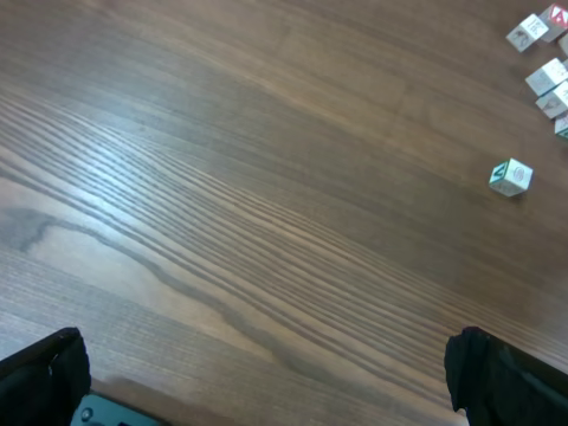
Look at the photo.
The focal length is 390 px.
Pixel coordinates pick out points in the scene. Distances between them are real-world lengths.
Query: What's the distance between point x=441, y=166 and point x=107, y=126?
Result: 38.8 cm
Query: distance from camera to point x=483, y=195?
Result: 46.8 cm
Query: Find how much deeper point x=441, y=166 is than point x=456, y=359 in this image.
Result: 37.1 cm
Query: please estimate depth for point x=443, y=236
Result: 44.5 cm
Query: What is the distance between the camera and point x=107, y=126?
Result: 40.8 cm
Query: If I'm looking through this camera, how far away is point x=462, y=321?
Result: 42.4 cm
